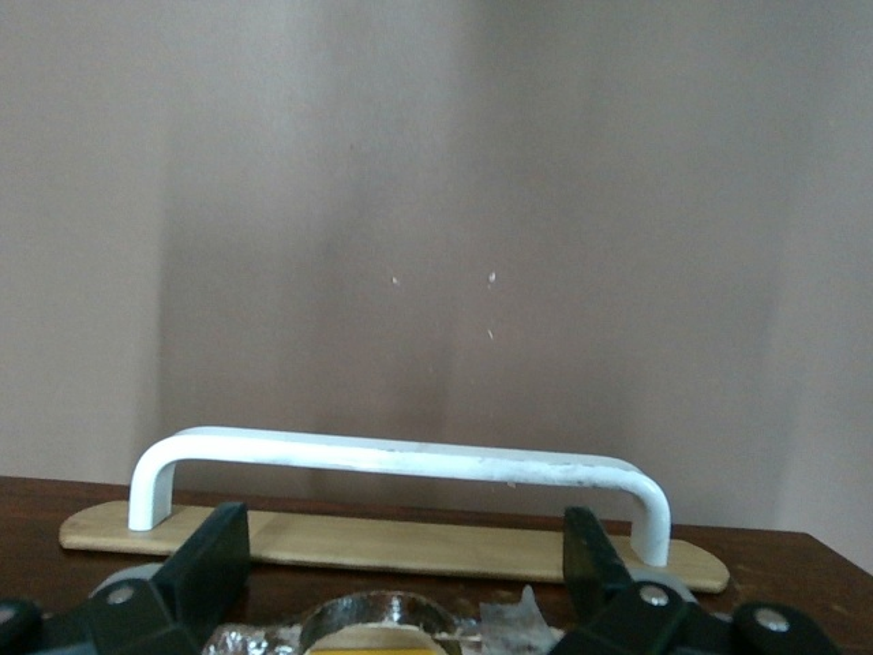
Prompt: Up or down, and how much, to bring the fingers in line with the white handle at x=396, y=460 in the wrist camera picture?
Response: Up 0.7 inches.

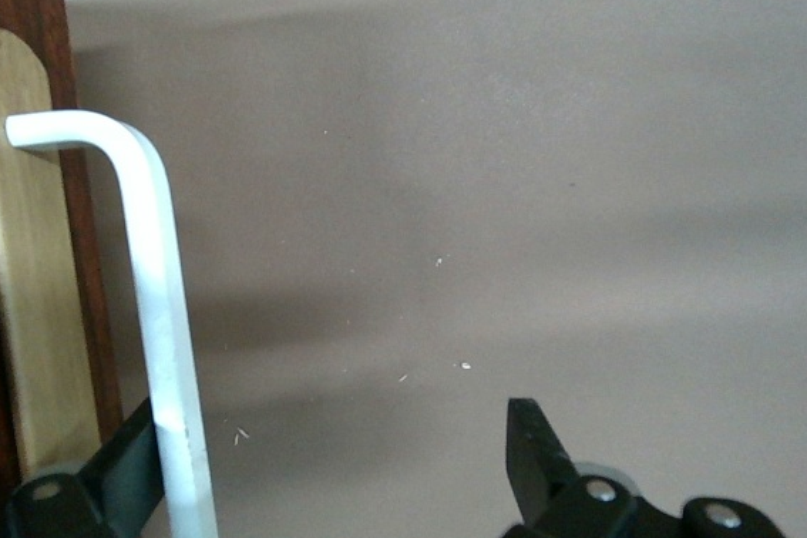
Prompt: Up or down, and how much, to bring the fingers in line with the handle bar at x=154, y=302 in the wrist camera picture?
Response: Up 1.9 inches.

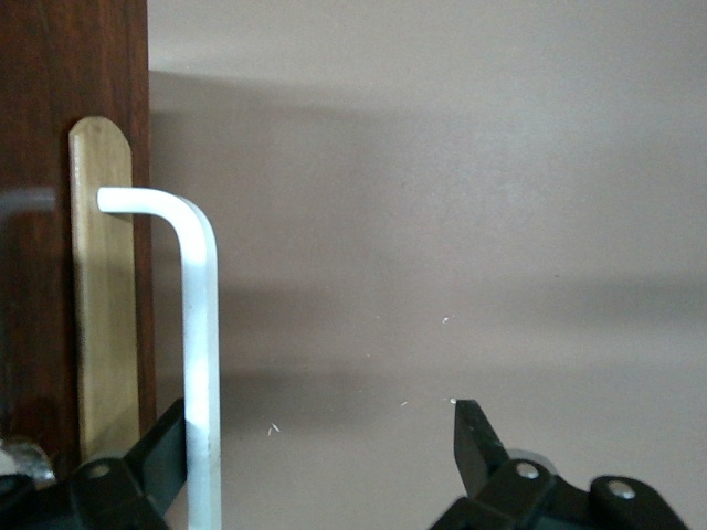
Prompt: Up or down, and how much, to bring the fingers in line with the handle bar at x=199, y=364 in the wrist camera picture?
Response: Up 1.4 inches.

